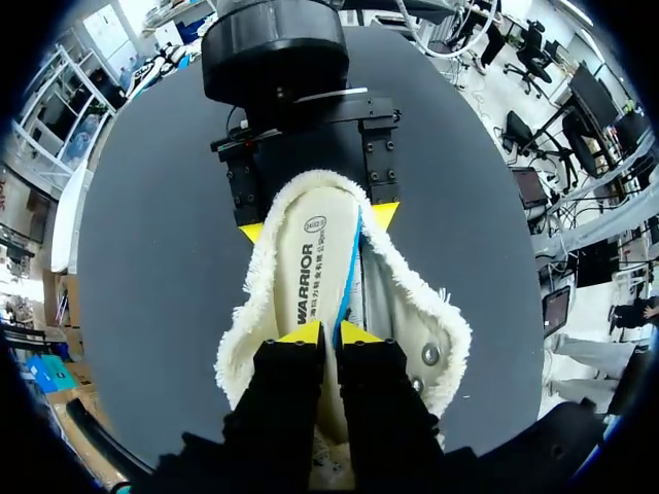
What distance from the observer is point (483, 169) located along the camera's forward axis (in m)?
0.194

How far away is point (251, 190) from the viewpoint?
0.487ft

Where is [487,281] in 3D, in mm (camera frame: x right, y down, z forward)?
(149, 38, 167)

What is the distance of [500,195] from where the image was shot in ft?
0.614

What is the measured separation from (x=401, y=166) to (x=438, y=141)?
0.210 feet

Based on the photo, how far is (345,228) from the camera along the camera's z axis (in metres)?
0.130

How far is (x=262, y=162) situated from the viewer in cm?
19.7

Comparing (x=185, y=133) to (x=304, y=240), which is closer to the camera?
(x=304, y=240)

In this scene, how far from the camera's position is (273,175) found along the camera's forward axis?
19.3 centimetres

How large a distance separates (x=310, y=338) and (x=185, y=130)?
299mm

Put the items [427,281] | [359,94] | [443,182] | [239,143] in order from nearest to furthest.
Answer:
[359,94] < [239,143] < [427,281] < [443,182]

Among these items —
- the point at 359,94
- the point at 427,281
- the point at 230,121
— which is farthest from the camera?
the point at 230,121

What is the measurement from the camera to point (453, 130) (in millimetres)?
207

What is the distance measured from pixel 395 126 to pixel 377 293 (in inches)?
4.15

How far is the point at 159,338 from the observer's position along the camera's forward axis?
6.18 inches

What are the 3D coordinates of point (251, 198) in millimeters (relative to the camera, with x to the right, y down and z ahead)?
(-59, -32, 150)

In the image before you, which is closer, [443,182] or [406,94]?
[443,182]

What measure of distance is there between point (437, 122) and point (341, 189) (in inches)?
6.80

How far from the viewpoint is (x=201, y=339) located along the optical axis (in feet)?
0.521

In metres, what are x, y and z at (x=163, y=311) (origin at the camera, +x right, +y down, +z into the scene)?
(-0.171, 0.070, 0.164)

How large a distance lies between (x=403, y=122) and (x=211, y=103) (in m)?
0.258

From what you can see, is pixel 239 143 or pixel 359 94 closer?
pixel 359 94
